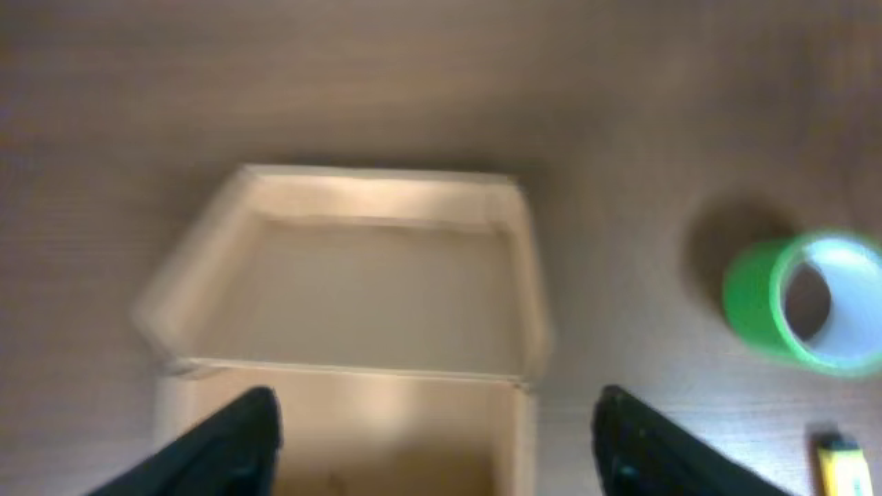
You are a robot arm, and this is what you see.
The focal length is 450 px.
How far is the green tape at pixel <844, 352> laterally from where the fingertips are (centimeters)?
right 29.0 centimeters
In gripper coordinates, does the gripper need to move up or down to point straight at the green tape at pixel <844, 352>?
down
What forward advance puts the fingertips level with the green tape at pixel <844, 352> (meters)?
0.184 meters
